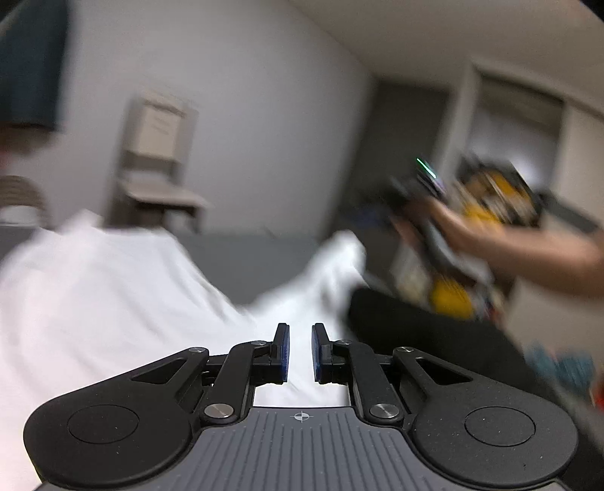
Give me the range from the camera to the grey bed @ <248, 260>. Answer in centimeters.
approximately 60.1 centimeters
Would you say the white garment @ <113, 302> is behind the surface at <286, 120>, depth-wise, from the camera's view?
nope
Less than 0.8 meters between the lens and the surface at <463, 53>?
nope
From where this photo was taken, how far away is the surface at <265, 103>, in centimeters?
approximately 180.8 centimeters
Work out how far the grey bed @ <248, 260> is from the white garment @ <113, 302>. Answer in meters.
approximately 0.320 meters
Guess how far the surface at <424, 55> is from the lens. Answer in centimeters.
approximately 168.6 centimeters
